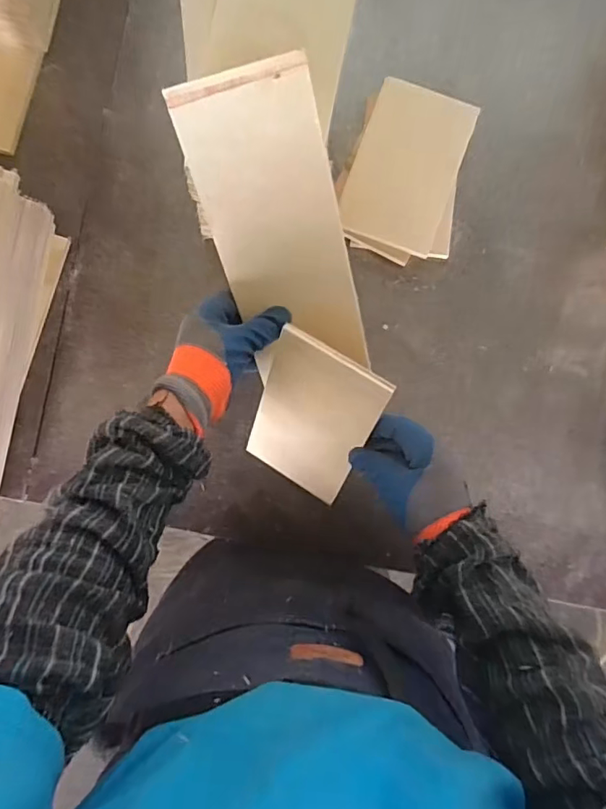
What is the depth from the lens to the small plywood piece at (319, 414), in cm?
52.2
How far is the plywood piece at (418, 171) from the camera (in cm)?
59.4
